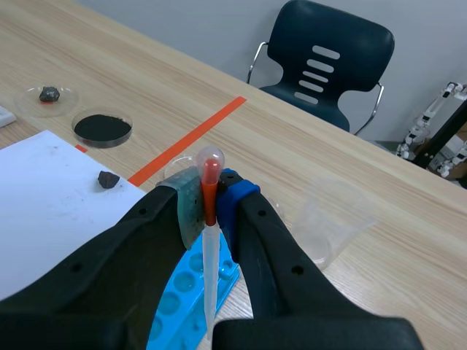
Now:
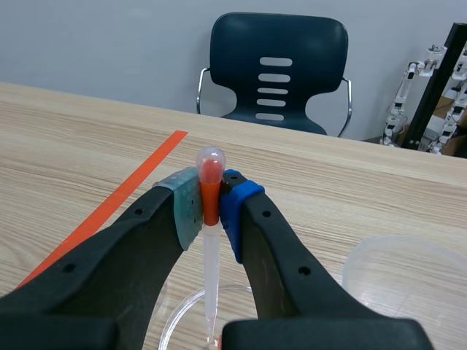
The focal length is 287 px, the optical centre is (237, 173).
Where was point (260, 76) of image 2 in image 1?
[308, 61]
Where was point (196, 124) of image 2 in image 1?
[253, 95]
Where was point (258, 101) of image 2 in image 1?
[300, 82]
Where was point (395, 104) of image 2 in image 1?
[423, 117]
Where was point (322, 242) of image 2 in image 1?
[311, 188]
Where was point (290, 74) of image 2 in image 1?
[335, 67]
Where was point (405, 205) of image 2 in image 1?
[369, 185]
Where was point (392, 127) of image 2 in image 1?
[414, 136]
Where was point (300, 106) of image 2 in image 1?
[335, 96]
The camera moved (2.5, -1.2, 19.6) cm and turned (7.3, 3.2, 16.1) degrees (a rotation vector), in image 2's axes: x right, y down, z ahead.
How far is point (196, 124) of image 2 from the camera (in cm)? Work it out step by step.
Same point in image 1: (253, 95)
Lens distortion: small
With the camera's turn undone = (253, 95) rotated by (-7.3, -3.2, -16.1) degrees = (220, 134)
Disparity in x = 220 − 196 = 24 px
Pixels from centre = 220 − 237 = -17 px
Depth = (focal length × move right − pixels from centre × move ahead) / disparity = (287 × 2.5 − (-17) × 19.6) / 24 = (717.5 − (-333.2)) / 24 = 1050.7 / 24 = 43.8 cm
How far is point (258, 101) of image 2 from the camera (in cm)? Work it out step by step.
Same point in image 1: (300, 82)
Lens distortion: small
With the camera's turn undone = (300, 82) rotated by (-7.3, -3.2, -16.1) degrees = (260, 110)
Disparity in y = 110 − 101 = 9 px, too small to triangulate
Depth by eye ≈ 106.2 cm
